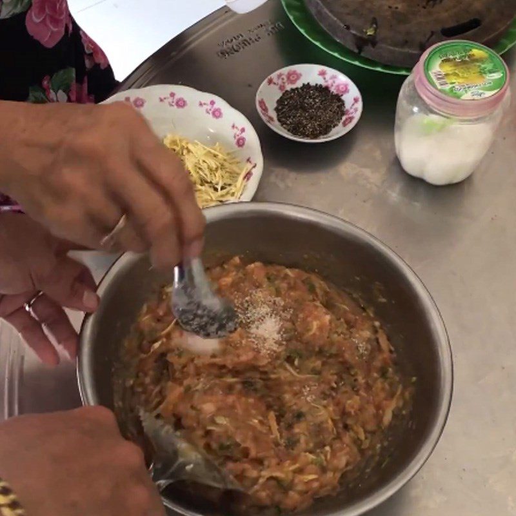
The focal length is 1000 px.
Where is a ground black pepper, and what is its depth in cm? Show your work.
Pixel: (309, 110)
Endpoints: (276, 111), (345, 109)
Span in the image = sqrt((345 - 276)**2 + (111 - 109)**2) = 69 px
Real span ~ 6.7 cm
Depth = focal length * real span / span in the image = 1000 * 6.7 / 69 = 97.1 cm
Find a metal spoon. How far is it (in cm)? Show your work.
Pixel: (180, 458)
Endpoints: (139, 415), (242, 491)
Span in the image = sqrt((242 - 139)**2 + (491 - 415)**2) = 128 px
Real span ~ 9.6 cm
Depth = focal length * real span / span in the image = 1000 * 9.6 / 128 = 75.0 cm
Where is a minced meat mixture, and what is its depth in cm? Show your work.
Pixel: (274, 383)
Endpoints: (131, 337), (390, 422)
Span in the image = sqrt((390 - 131)**2 + (422 - 337)**2) = 273 px
Real span ~ 21.7 cm
Depth = focal length * real span / span in the image = 1000 * 21.7 / 273 = 79.5 cm
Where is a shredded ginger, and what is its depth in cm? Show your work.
Pixel: (210, 170)
Endpoints: (168, 135), (240, 195)
Span in the image = sqrt((240 - 168)**2 + (195 - 135)**2) = 94 px
Real span ~ 8.8 cm
Depth = focal length * real span / span in the image = 1000 * 8.8 / 94 = 93.6 cm
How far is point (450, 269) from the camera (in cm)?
88.1
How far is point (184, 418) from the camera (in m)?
0.768
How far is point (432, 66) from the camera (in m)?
0.871
